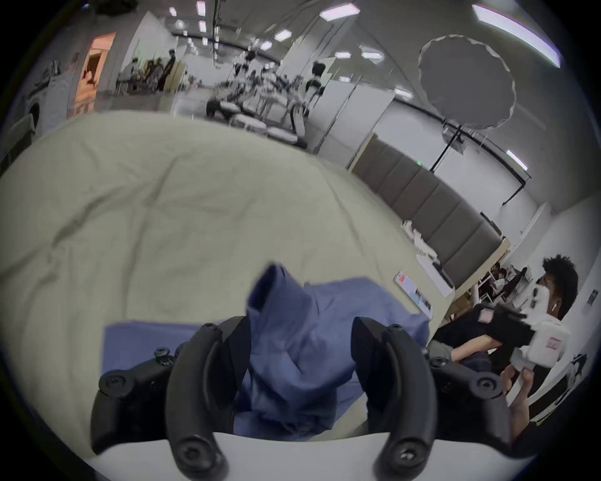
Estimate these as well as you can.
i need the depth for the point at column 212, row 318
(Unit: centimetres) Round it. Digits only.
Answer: 16
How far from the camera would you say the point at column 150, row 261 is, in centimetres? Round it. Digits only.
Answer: 16
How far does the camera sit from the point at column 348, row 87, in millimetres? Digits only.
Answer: 2608
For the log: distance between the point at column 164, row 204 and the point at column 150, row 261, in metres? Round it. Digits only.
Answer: 0.11
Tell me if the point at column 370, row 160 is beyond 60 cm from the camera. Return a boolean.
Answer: true
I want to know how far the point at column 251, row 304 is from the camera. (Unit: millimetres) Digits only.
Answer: 188
